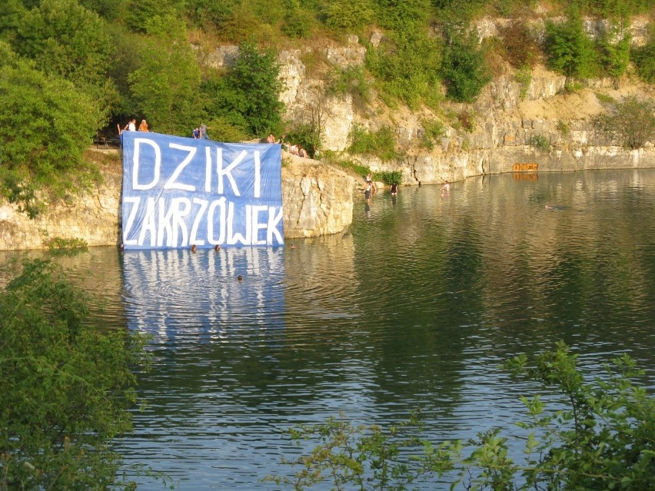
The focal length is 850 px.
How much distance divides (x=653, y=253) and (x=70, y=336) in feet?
120

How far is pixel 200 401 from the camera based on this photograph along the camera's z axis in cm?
2538

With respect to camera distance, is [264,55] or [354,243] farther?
[264,55]

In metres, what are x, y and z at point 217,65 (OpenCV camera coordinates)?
(-9.55, -15.69, 74.31)

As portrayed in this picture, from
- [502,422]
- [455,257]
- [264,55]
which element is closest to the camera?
[502,422]

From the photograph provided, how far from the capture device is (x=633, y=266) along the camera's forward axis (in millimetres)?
42719

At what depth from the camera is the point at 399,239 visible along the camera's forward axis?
5144 centimetres

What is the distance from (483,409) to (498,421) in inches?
33.1

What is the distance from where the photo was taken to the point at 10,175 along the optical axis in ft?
58.4

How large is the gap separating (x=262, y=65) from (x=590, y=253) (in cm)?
3583

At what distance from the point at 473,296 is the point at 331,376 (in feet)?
39.6

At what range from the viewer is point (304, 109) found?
77.3 metres

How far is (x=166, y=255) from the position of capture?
46.5 metres

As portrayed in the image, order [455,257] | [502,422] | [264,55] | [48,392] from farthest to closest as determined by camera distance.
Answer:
[264,55], [455,257], [502,422], [48,392]

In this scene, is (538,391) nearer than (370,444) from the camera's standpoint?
No

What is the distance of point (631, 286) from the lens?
38.3 meters

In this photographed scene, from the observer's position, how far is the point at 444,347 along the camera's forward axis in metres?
30.2

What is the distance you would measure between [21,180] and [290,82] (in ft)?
196

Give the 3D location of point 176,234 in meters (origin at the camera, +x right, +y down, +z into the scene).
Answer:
(-8.52, -0.61, 48.03)

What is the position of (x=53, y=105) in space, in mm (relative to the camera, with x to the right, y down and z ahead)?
(-15227, -7774, 47344)

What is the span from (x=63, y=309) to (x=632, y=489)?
36.8 ft

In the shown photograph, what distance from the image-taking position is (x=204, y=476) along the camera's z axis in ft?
67.5

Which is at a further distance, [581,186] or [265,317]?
[581,186]
